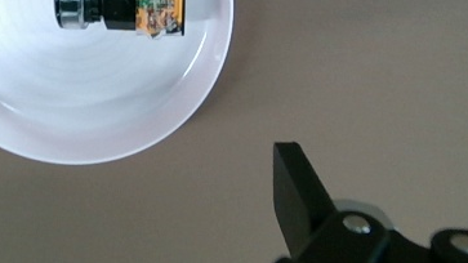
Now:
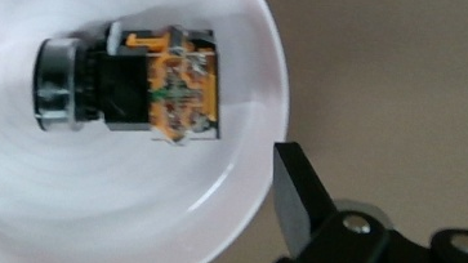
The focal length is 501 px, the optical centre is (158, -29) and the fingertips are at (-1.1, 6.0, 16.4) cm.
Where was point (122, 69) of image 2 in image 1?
out of view
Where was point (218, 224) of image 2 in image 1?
[178, 109]
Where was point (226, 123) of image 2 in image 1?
[189, 33]
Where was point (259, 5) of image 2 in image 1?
out of view
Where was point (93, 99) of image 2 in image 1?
[97, 3]
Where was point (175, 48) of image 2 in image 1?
out of view
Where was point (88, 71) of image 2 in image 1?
out of view
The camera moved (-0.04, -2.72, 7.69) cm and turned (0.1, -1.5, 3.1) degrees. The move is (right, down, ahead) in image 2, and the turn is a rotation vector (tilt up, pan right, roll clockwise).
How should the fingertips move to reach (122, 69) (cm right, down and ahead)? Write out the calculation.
Match in image 1: out of view, so can't triangulate
Estimated depth ≈ 17.9 cm
Right of the camera = (x - centre x) · depth / focal length = (122 - 158) · 17.9 / 501 = -1.3 cm
Down from the camera = (y - centre y) · depth / focal length = (69 - (-29)) · 17.9 / 501 = 3.5 cm
Offset = (right, down, depth) - fingertips = (-1.3, 3.5, 17.9) - (-1.1, 6.0, 16.4) = (-0.2, -2.5, 1.5) cm
Between the fingers? no
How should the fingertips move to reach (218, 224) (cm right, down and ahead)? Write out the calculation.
Match in image 1: (178, 109)
Lens distortion: small
With the camera's turn undone = (178, 109) rotated by (-0.1, 1.5, -3.1) degrees = (199, 109)
Parallax in y = 109 - 224 = -115 px
Pixels from centre = 109 - (-29) = 138 px
Depth = (focal length · move down - pixels from centre · move ahead) / parallax = (501 · (-2.72) - 138 · 7.69) / (-115) = (-1362.72 - 1061.22) / (-115) = -2423.94 / (-115) = 21.1 cm
Right of the camera = (x - centre x) · depth / focal length = (218 - 158) · 21.1 / 501 = 2.5 cm
Down from the camera = (y - centre y) · depth / focal length = (224 - (-29)) · 21.1 / 501 = 10.7 cm
Offset = (right, down, depth) - fingertips = (2.5, 10.7, 21.1) - (-1.1, 6.0, 16.4) = (3.6, 4.7, 4.7) cm
Between the fingers? no
